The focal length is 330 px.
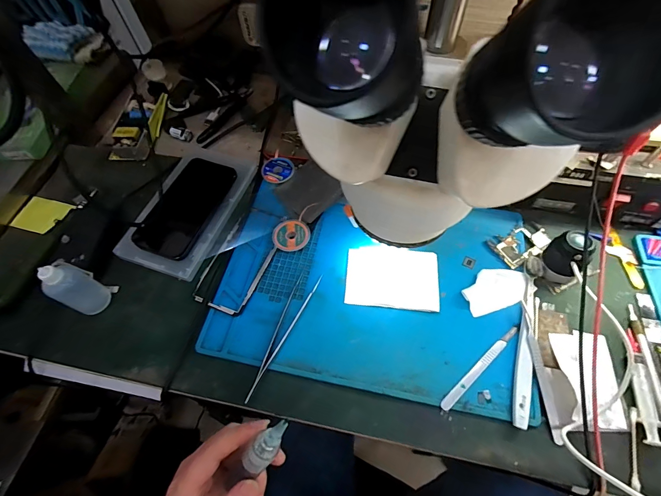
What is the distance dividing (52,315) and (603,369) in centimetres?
61.6

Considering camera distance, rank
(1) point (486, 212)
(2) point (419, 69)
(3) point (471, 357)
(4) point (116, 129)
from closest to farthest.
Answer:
(2) point (419, 69) → (3) point (471, 357) → (1) point (486, 212) → (4) point (116, 129)

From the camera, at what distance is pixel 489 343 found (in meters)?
0.352

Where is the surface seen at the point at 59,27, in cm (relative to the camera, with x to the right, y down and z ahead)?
(-37.1, -30.2, 45.7)

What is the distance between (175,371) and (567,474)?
0.382 metres

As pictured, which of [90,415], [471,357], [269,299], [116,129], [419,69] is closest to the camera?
[419,69]

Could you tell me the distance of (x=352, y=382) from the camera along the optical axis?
344 mm

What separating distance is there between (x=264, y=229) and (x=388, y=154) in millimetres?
276

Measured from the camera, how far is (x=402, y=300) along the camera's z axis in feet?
1.243

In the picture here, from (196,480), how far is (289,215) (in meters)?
0.294

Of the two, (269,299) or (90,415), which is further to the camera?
(90,415)

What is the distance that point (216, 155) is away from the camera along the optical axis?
0.500 metres

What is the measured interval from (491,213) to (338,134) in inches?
13.73

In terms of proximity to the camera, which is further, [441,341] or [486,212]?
[486,212]

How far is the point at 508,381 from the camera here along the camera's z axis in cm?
33.2

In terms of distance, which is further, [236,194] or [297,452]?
[297,452]

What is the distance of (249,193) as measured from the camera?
460 mm

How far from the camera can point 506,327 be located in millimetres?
359

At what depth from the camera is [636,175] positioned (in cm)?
35.3

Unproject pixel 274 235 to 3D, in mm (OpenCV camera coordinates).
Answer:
(-70, -16, 418)

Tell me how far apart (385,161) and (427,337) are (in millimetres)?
233

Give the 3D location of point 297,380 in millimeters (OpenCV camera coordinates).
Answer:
(-34, 134, 337)

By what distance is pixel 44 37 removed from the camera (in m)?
0.418
